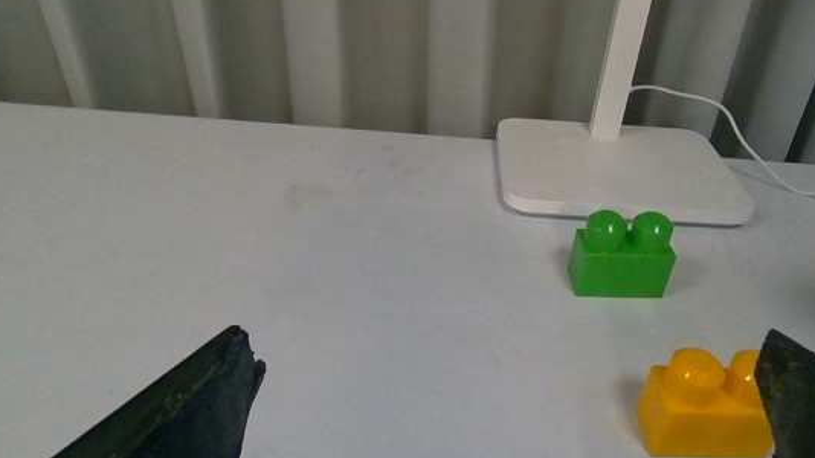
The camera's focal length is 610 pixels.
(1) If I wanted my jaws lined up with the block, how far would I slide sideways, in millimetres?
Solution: right by 118 millimetres
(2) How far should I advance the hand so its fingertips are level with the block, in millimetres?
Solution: 138 millimetres
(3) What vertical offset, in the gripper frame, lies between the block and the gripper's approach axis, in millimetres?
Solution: down by 155 millimetres
